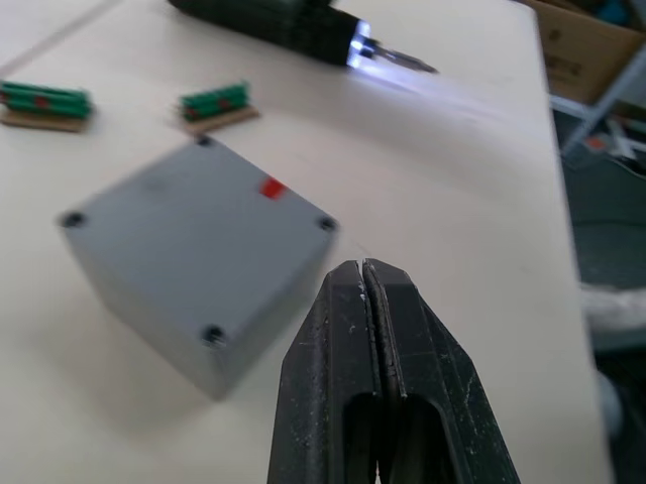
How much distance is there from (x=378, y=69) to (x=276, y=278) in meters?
0.265

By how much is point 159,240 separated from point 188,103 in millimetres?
138

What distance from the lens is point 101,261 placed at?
0.129 m

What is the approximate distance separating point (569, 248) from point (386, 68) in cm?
20.6

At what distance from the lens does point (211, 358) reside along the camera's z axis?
0.123m

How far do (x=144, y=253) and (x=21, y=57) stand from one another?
0.246 metres

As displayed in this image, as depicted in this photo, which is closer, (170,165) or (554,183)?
(170,165)

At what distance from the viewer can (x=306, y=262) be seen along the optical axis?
0.142m

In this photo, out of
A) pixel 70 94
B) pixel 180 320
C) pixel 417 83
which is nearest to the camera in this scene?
pixel 180 320

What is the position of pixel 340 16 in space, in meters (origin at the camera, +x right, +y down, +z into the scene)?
(0.012, -0.168, 0.296)

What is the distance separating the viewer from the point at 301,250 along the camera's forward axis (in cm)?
14.4

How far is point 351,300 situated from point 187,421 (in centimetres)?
11.8

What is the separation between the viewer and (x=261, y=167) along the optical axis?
0.246 metres

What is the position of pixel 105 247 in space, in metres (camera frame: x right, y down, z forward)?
(-0.073, 0.003, 0.132)

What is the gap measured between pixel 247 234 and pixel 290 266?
0.020m

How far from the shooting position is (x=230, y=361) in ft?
0.448

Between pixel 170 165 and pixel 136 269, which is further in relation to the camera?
pixel 170 165

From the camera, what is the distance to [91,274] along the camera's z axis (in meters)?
0.151

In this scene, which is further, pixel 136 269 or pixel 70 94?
pixel 70 94

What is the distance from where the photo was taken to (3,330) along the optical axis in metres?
0.164

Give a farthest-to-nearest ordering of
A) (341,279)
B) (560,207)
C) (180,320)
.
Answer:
(560,207) → (180,320) → (341,279)

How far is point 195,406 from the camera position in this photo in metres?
0.158

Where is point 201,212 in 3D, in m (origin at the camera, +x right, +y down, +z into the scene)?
(-0.046, -0.010, 0.147)
